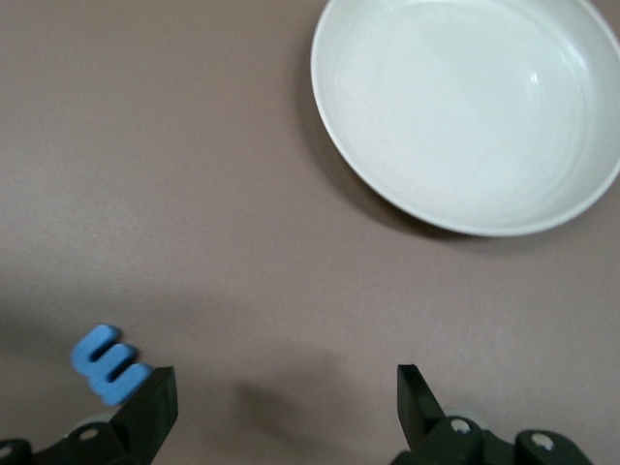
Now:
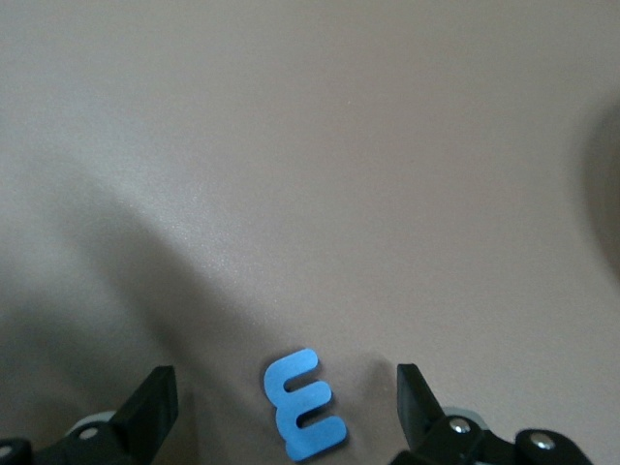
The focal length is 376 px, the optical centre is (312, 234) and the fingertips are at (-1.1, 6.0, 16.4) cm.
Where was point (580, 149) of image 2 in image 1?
[291, 78]
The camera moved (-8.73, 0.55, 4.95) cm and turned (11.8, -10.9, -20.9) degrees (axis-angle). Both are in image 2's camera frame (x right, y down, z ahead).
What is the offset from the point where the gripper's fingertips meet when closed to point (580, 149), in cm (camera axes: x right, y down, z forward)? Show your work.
Match in image 1: (291, 78)
Lens distortion: small
Corrected for the turn = (291, 78) rotated by (-11.8, 10.9, 20.9) degrees = (402, 175)
Shift in x = 402 - 580 = -178 px
Pixels from centre = 402 - 312 = 90 px
Depth = (focal length × move right - pixels from centre × move ahead) / shift = (376 × (-8.73) - 90 × 4.95) / (-178) = (-3282.48 - 445.5) / (-178) = -3727.98 / (-178) = 20.9 cm
Right of the camera ≈ 15.1 cm
Down from the camera ≈ -4.8 cm
From the fingertips = (right, down, depth) - fingertips = (15.1, -4.8, 20.9) - (-1.1, 6.0, 16.4) = (16.2, -10.8, 4.5) cm
Would the fingertips close on that exact spot? no
